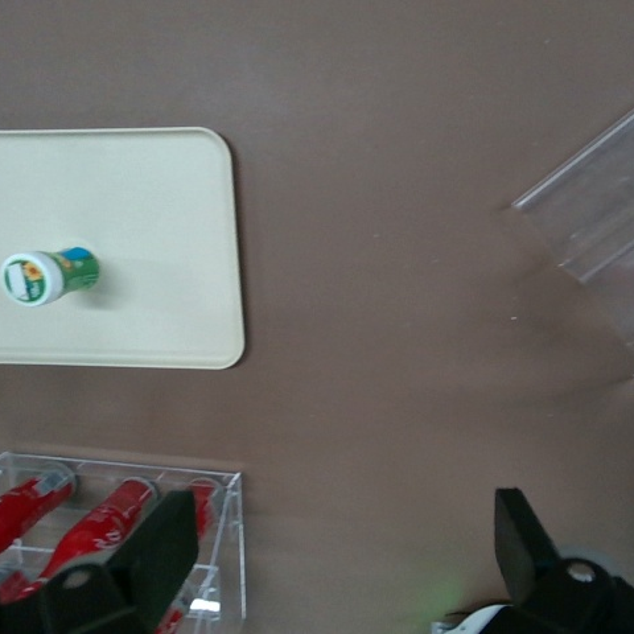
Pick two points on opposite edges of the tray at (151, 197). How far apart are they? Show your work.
Physical span: about 27.3 cm
Opposite edges: (98, 130), (98, 366)
Span in pixels = 366 - 130 = 236 px
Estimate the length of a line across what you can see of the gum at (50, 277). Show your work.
Physical span: about 4.8 cm
Opposite edges: (47, 253), (54, 300)
Span in pixels = sqrt((54 - 47)^2 + (300 - 253)^2) = 48 px
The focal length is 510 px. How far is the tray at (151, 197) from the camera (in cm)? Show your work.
Depth = focal length * physical span / span in pixels = 510 * 27.3 / 236 = 59.0 cm
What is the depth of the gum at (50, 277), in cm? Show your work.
Depth = focal length * physical span / span in pixels = 510 * 4.8 / 48 = 51.0 cm
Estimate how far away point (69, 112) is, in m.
0.542
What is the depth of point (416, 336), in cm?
57.4
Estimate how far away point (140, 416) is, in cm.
62.9
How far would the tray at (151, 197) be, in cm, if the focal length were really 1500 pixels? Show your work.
Depth = focal length * physical span / span in pixels = 1500 * 27.3 / 236 = 173.5 cm
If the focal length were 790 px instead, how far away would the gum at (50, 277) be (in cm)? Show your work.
Depth = focal length * physical span / span in pixels = 790 * 4.8 / 48 = 79.0 cm
